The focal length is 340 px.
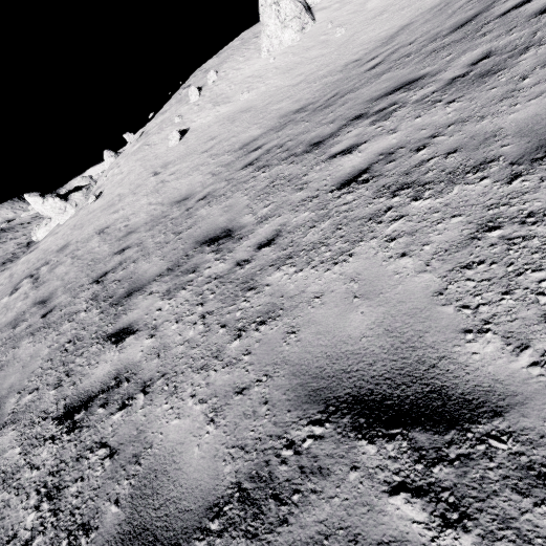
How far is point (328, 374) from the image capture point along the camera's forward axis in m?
2.19

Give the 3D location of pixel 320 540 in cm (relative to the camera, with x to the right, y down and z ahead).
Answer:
(22, 119, 154)

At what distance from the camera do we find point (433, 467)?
4.82ft

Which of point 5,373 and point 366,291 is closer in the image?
point 366,291

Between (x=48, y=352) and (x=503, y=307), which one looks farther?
(x=48, y=352)

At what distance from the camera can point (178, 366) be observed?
333cm

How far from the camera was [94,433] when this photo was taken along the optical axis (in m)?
3.28

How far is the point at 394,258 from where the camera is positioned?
2608mm

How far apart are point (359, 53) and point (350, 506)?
39.3 feet

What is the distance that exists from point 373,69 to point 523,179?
706cm

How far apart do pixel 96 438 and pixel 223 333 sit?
1.43 metres

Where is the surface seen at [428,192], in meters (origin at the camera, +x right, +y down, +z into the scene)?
(1.44, -0.75, 2.98)

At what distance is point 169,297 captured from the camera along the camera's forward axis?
185 inches

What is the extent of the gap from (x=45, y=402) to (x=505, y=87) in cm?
659

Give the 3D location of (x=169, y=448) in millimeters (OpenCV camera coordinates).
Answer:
(-745, 1270, 2558)

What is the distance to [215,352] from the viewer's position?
10.3ft

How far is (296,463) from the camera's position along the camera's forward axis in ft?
6.17

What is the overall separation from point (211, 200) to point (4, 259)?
28.6 m

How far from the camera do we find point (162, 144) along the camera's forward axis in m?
15.5

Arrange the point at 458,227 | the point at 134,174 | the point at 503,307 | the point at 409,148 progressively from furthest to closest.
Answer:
the point at 134,174 > the point at 409,148 > the point at 458,227 > the point at 503,307

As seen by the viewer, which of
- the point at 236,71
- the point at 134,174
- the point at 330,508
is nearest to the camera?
the point at 330,508

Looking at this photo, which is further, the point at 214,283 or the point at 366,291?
the point at 214,283

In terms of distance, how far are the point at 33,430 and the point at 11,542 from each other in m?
1.43
